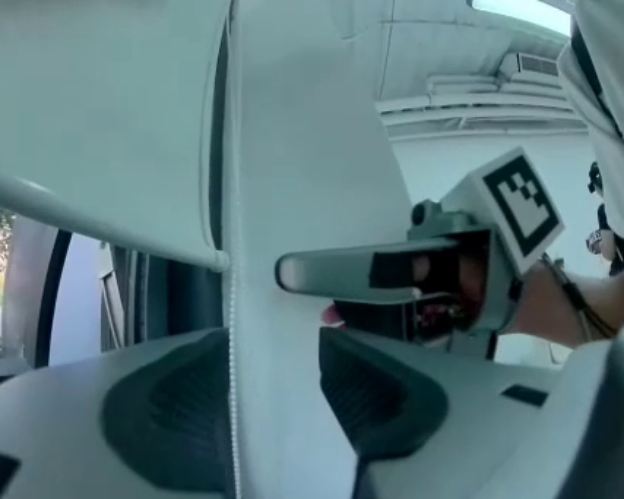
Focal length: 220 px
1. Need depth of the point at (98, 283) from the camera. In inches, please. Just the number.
8.0
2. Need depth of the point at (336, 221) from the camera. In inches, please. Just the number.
9.8
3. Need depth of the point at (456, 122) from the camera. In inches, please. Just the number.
72.3
